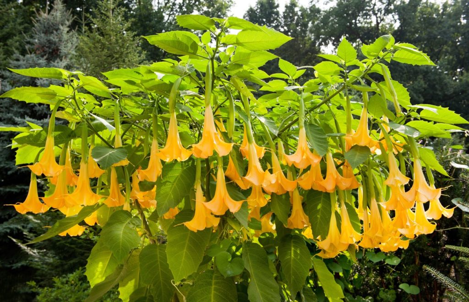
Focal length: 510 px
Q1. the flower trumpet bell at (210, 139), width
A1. About 12.7 centimetres, judging by the image.

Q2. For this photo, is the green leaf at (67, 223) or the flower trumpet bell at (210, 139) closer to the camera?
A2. The flower trumpet bell, it seems.

